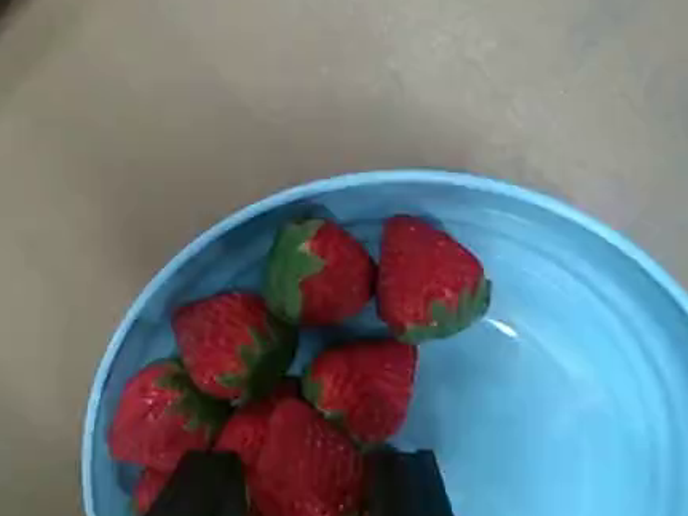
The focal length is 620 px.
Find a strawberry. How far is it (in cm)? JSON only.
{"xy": [433, 285], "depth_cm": 16.1}
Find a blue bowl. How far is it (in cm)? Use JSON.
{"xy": [586, 417], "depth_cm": 19.1}
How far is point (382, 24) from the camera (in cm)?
17.8
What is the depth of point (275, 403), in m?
0.179
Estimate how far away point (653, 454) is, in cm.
18.9
